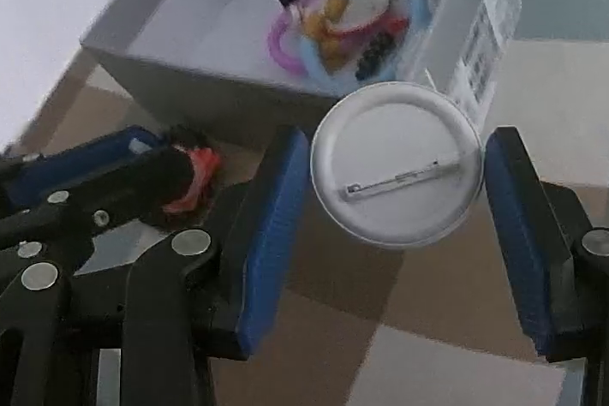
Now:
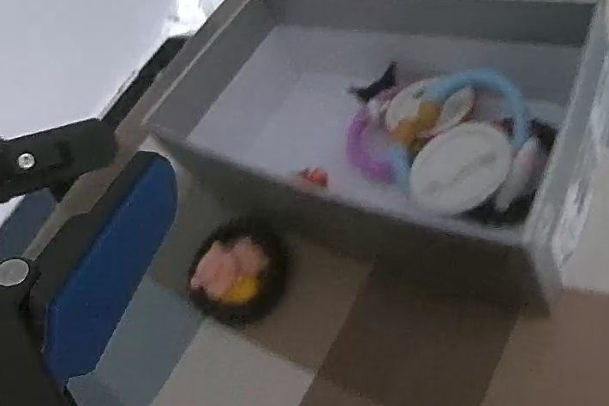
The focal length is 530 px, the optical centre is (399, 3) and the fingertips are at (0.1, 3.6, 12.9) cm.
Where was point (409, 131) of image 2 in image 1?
[319, 25]
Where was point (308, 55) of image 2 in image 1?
out of view
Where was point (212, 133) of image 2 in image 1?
[147, 46]
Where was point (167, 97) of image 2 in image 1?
[103, 16]
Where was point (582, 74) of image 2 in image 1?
out of view
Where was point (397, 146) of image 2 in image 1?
[308, 40]
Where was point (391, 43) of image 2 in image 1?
out of view
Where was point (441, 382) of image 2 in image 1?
[353, 268]
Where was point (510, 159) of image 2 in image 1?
[405, 45]
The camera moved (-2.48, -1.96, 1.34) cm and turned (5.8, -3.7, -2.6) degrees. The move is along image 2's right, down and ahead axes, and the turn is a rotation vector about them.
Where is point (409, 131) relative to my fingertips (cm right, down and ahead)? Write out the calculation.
Same point in image 1: (319, 25)
Lens distortion: small
Without the rotation = (319, 25) rotated by (-5.8, 3.7, 2.6) degrees = (351, 76)
Disparity in x = 351 - 409 = -58 px
Pixels from centre = 351 - 399 = -48 px
Depth = (focal length * move right - pixels from centre * move ahead) / disparity = (530 * (-2.48) - (-48) * 1.34) / (-58) = (-1314.4 - (-64.32)) / (-58) = -1250.08 / (-58) = 21.6 cm
Right of the camera = (x - centre x) * depth / focal length = (409 - 399) * 21.6 / 530 = 0.4 cm
Down from the camera = (y - centre y) * depth / focal length = (131 - 3) * 21.6 / 530 = 5.2 cm
From the fingertips = (right, down, depth) - fingertips = (0.4, 5.2, 21.6) - (0.1, 3.6, 12.9) = (0.3, 1.6, 8.7) cm
Between the fingers? no
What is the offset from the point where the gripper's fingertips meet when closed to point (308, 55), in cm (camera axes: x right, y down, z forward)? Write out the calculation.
Same point in image 1: out of view, so can't triangulate
Depth: about 29.1 cm
Right of the camera = (x - centre x) * depth / focal length = (308 - 399) * 29.1 / 530 = -5.0 cm
Down from the camera = (y - centre y) * depth / focal length = (55 - 3) * 29.1 / 530 = 2.9 cm
From the fingertips = (right, down, depth) - fingertips = (-5.0, 2.9, 29.1) - (0.1, 3.6, 12.9) = (-5.1, -0.7, 16.2) cm
Between the fingers? no
